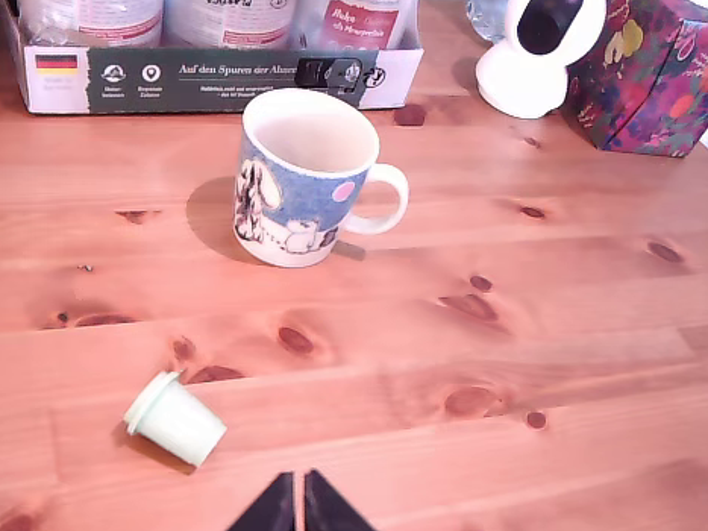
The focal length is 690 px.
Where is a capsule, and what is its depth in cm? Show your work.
Pixel: (175, 416)
Edge pixels: (141, 393), (212, 450)
Size in the image = √((212 − 141)² + (450 − 393)²) = 91 px
Actual size ≈ 4.4 cm
Depth = focal length × actual size / size in the image = 690 × 4.4 / 91 = 33.4 cm
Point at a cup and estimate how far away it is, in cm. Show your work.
Pixel: (305, 176)
Edge pixels: (235, 178), (405, 178)
Size in the image = 405 − 235 = 170 px
Actual size ≈ 10.2 cm
Depth = focal length × actual size / size in the image = 690 × 10.2 / 170 = 41.4 cm
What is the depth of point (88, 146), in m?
0.477
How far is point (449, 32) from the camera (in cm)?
69.6
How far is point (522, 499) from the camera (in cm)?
36.9
